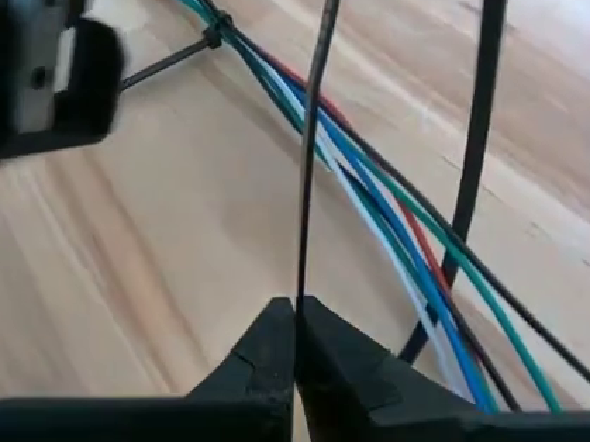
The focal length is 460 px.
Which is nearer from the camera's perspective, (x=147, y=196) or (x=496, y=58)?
(x=147, y=196)

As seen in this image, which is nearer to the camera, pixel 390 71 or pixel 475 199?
pixel 475 199

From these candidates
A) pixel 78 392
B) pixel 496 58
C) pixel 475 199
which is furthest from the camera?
pixel 496 58

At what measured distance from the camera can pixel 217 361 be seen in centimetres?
13.7

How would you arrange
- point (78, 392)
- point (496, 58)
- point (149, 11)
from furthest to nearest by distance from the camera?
point (149, 11), point (496, 58), point (78, 392)

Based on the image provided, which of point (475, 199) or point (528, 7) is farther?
point (528, 7)

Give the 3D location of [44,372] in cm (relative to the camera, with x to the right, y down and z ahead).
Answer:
(-7.9, 4.8, 13.5)

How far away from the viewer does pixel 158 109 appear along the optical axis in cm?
18.4

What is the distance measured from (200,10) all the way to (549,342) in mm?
192

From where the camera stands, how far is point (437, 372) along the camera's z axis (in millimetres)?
136

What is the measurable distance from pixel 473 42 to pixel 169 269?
0.15m

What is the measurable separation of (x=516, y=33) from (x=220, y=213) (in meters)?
0.15

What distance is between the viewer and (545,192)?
0.16 metres

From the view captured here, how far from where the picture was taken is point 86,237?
0.16 meters

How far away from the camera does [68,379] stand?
13.4 centimetres

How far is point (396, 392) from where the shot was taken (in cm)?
6.2

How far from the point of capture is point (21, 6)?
0.328 ft

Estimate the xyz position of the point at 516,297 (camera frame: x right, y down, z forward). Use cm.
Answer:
(6.8, 2.4, 14.7)

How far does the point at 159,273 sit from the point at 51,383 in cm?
4.8

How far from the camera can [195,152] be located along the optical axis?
0.571ft

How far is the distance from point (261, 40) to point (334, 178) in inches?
3.10

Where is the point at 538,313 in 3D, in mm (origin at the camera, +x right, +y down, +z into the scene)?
(73, 28, 144)

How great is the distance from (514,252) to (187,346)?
0.11 meters
